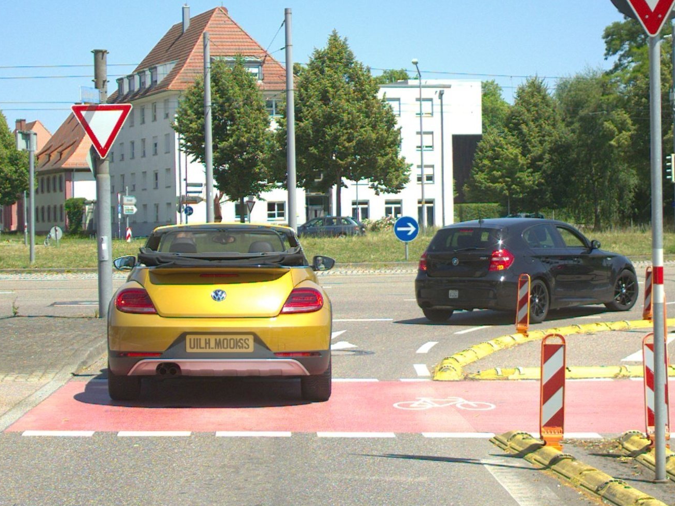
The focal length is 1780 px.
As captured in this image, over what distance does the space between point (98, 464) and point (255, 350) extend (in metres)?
2.75

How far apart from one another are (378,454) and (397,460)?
0.18m

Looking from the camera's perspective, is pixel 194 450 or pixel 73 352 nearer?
pixel 194 450

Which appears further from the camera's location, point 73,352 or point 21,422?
point 73,352

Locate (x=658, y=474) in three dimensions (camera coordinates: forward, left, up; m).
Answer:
(10.60, -1.91, -1.30)

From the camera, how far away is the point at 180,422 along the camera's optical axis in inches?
516

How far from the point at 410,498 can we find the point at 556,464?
147 centimetres

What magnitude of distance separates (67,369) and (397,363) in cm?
351

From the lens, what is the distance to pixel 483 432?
12.6m

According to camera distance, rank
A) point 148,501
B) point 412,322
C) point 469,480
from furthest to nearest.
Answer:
point 412,322
point 469,480
point 148,501

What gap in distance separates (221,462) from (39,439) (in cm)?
162

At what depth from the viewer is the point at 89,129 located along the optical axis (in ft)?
79.6

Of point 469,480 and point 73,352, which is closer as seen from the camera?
point 469,480

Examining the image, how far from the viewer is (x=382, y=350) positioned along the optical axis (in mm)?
19751

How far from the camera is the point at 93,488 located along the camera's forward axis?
32.7 ft

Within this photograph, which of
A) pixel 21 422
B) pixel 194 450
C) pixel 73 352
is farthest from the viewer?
pixel 73 352

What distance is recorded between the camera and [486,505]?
9516 millimetres

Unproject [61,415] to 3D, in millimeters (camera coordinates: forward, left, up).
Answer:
(13387, 2081, -1223)

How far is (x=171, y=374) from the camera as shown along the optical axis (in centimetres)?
1348

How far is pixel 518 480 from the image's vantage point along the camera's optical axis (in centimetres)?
1039

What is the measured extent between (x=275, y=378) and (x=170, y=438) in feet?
4.98

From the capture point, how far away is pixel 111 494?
967 cm

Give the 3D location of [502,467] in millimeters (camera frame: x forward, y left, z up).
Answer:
(10875, -1004, -1304)
